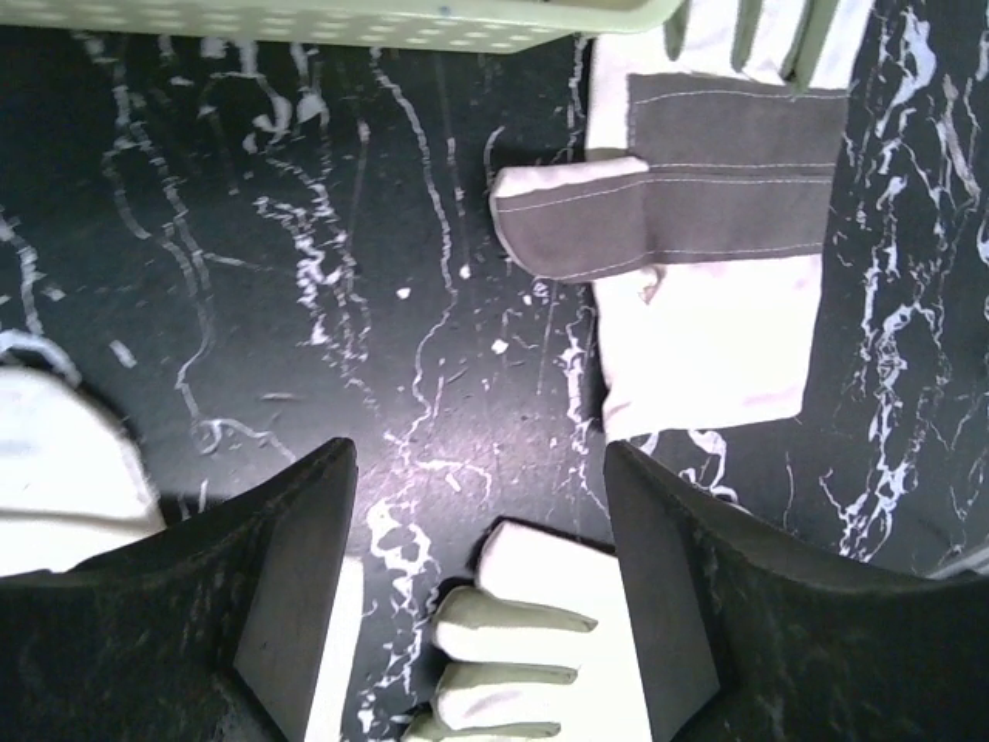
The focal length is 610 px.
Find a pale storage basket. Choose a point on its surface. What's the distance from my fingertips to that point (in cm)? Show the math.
Where the fingertips would meet: pixel (479, 452), depth ≈ 14.9 cm
Pale storage basket: pixel (328, 23), depth ≈ 17.2 cm
Ahead = object depth - fingertip depth = 17.2 - 14.9 = 2.3 cm
Right of the fingertips ≈ -4.4 cm
Down from the fingertips ≈ -12.0 cm
Distance = √(ahead² + right² + down²) = √(2.3² + (-4.4)² + (-12.0)²) = 13.0 cm
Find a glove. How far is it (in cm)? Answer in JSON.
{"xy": [691, 217], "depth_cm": 26.3}
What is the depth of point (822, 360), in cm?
33.9
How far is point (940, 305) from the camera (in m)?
0.36
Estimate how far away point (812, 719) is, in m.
0.06
